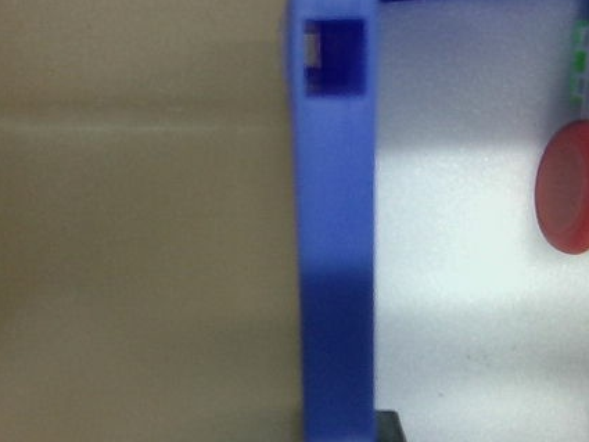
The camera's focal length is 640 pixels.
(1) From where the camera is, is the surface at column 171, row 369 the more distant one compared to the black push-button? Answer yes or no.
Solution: Not in view.
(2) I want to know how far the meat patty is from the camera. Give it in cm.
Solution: Meat patty not visible.
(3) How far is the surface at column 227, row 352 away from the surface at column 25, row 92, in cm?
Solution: 12.5 cm.
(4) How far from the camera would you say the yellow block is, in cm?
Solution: Not in the image.
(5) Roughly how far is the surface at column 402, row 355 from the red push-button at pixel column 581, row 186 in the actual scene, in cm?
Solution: 8.6 cm.
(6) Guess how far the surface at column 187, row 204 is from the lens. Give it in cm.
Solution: 24.6 cm.
